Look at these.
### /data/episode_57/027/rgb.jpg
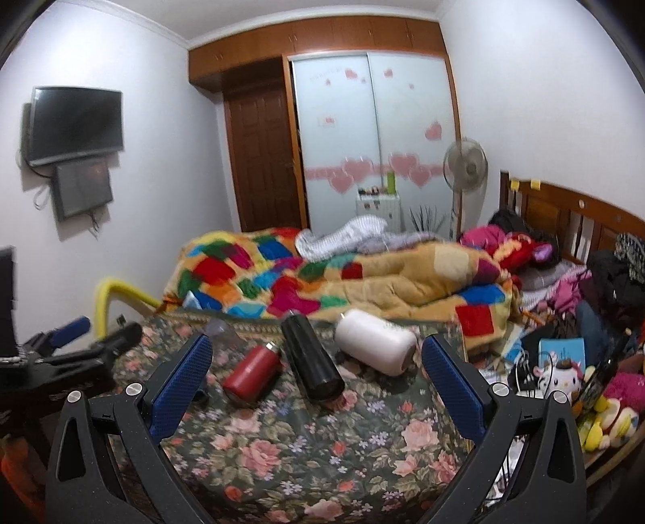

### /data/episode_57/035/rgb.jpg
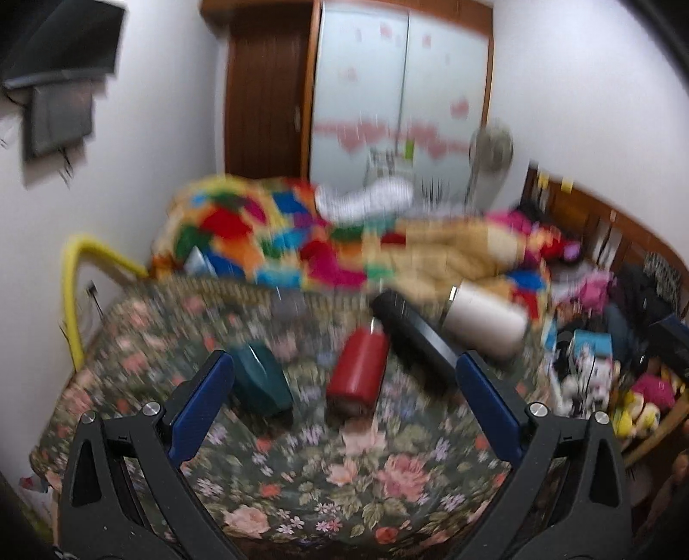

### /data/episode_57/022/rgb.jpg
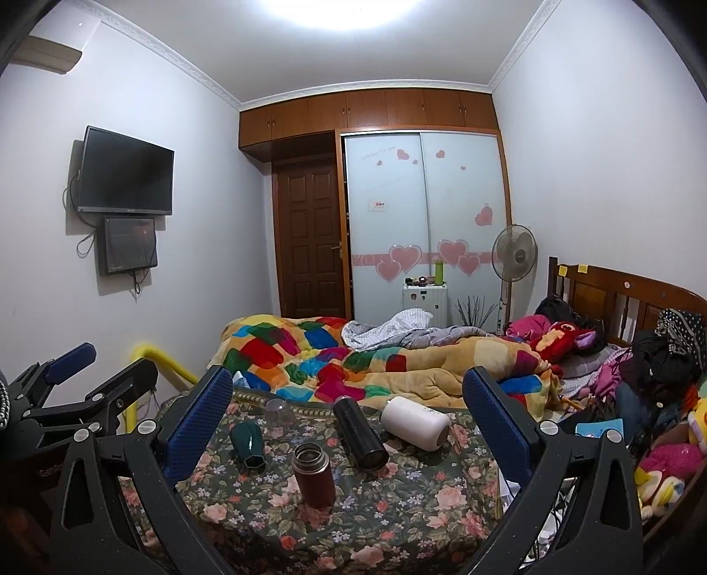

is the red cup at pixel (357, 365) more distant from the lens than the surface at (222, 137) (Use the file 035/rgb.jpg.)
No.

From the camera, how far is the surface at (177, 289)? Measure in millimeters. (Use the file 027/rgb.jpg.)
Around 914mm.

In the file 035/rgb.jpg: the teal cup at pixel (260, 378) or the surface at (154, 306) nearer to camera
The teal cup at pixel (260, 378).

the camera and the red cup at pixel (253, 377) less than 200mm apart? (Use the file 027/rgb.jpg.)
No.

